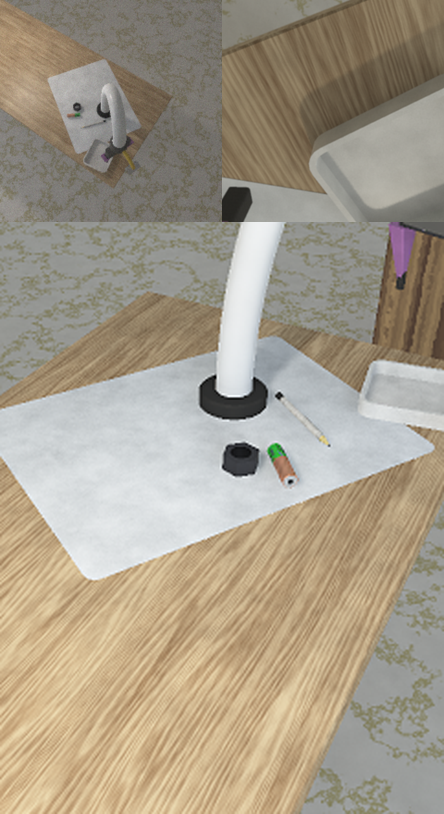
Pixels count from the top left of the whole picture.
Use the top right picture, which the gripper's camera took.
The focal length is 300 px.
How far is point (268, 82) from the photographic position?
0.222m

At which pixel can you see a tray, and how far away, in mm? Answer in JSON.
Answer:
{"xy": [415, 163], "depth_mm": 239}

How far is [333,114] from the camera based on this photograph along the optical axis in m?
0.229

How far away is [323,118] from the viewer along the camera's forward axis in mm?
232

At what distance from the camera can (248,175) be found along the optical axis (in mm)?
262

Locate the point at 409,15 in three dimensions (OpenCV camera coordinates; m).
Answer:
(0.051, -0.063, 0.191)

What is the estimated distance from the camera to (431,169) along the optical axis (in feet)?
0.789

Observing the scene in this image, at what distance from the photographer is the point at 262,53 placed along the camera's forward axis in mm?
212

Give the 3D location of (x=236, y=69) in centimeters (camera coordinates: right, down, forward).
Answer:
(-6.9, -3.0, 21.9)

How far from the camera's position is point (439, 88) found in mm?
191

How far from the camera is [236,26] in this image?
3.584 ft
